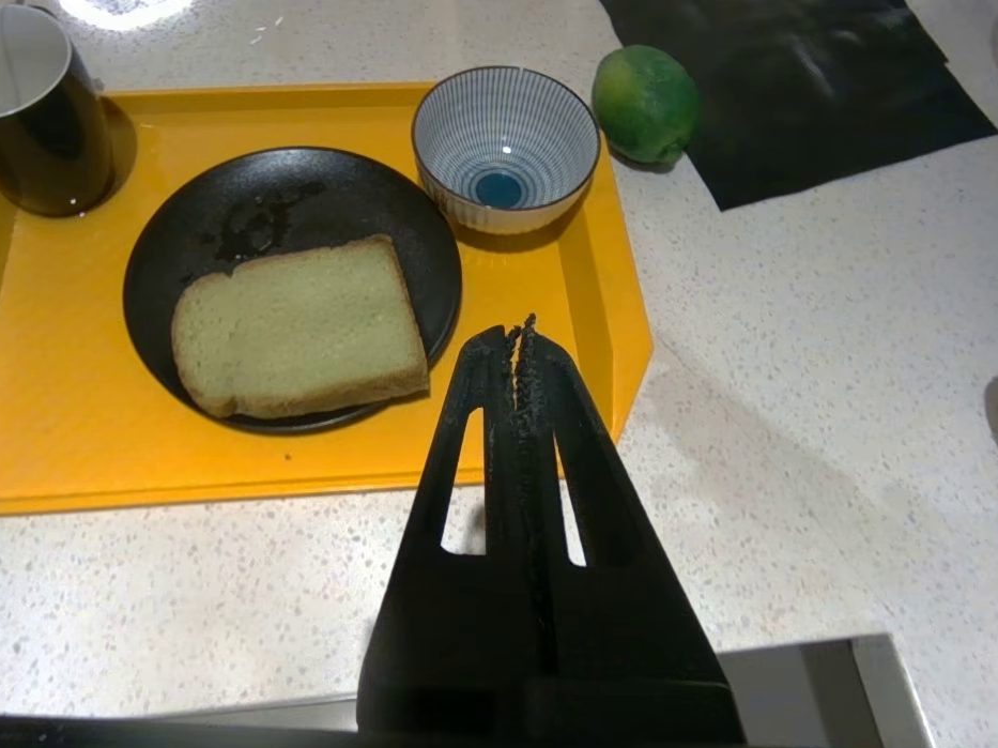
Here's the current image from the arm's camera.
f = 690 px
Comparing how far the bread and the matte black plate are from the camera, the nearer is the bread.
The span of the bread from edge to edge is thirteen centimetres.
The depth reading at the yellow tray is thirty-nine centimetres.
